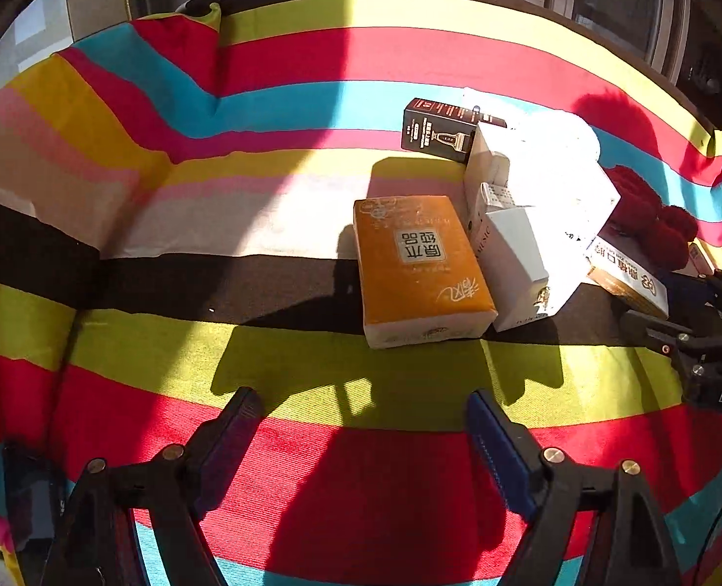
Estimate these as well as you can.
In the real scene, the striped cloth at pixel <171, 274> and the black box at pixel <441, 129> are separated by 218 millimeters, point to point.
Between the orange tissue pack at pixel <419, 269> and the spot at pixel <559, 93>, the distance is 296 millimeters.
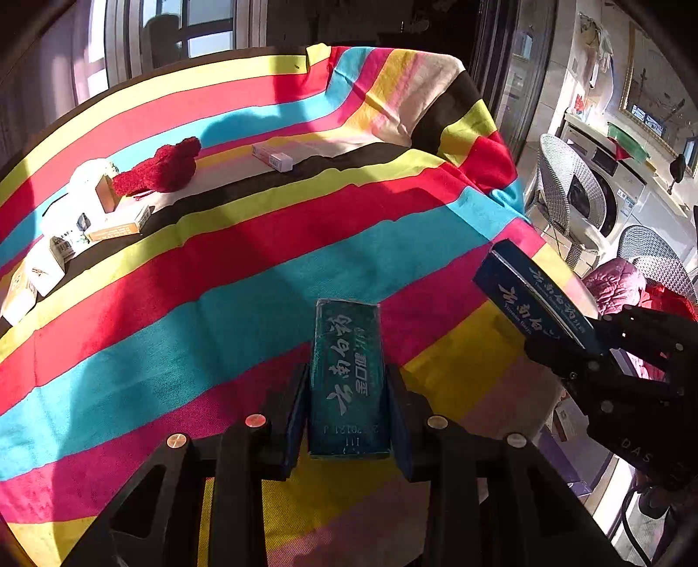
In the real scene, the teal box at pixel <348, 380> and the spot at pixel <353, 148> are separated by 326 millimeters, point to point.
Between the spot at pixel <545, 295> and the spot at pixel <433, 266>, the distance is 91 millimeters.
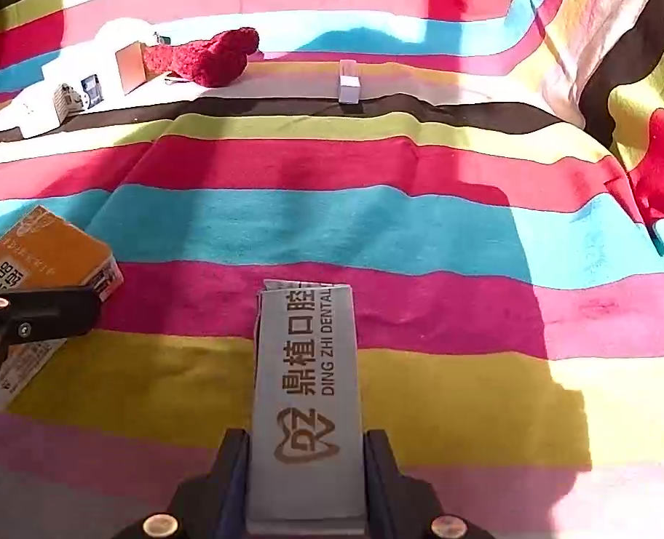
In the real scene, the long white dental box at pixel <306, 401> and the spot at pixel <247, 484> are separated by 28 millimeters, point to point.
Between the spot at pixel <4, 78> and the spot at pixel <507, 228>, the distance is 730 millimeters.
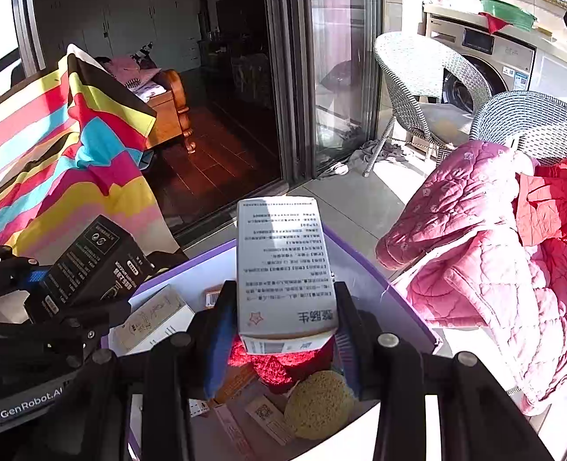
In the real scene, the storage box at pixel <379, 273> and the black box at pixel <91, 268> are separated by 265 millimeters, point to point.
Between the spot at pixel <480, 84> and the white medicine box at pixel <284, 268>, the distance is 1330 millimeters.
